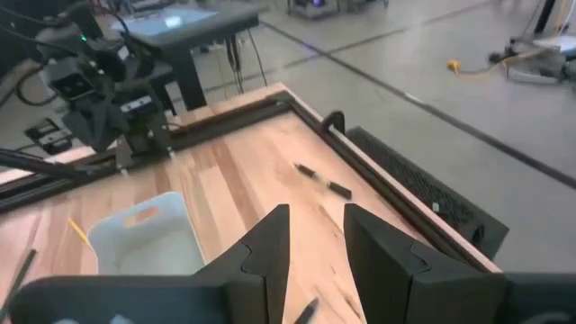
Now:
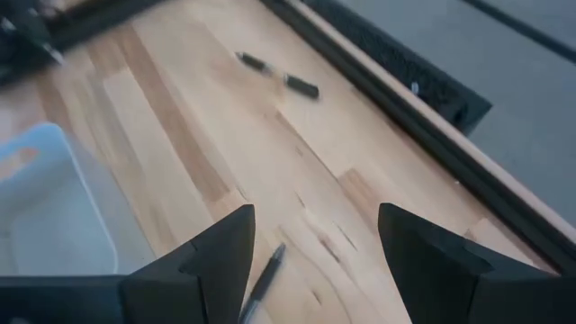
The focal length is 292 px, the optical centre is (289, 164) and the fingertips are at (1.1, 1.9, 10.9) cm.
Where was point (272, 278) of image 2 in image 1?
[307, 321]
